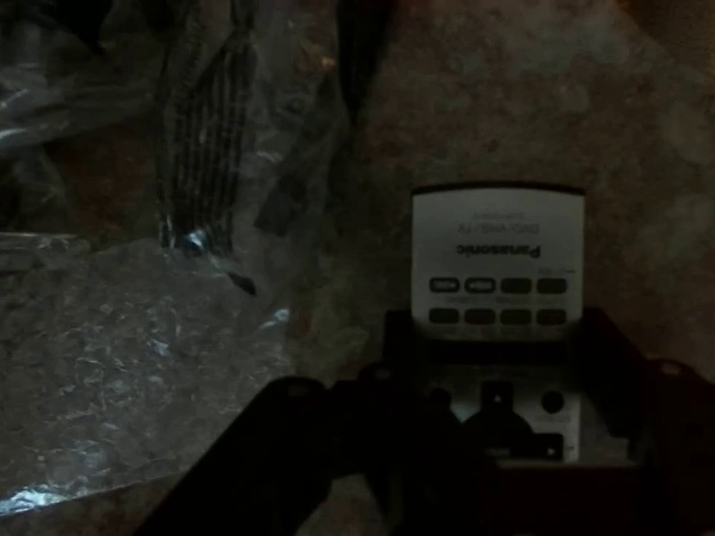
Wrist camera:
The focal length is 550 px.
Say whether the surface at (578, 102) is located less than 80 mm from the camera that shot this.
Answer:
nope
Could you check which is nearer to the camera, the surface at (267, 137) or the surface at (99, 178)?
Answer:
surface at (267, 137)
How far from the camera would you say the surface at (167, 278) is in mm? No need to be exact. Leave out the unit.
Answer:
178
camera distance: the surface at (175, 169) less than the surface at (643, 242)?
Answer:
yep
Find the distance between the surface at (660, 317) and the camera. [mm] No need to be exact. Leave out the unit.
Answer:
169
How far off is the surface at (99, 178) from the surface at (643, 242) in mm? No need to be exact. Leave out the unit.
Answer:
174
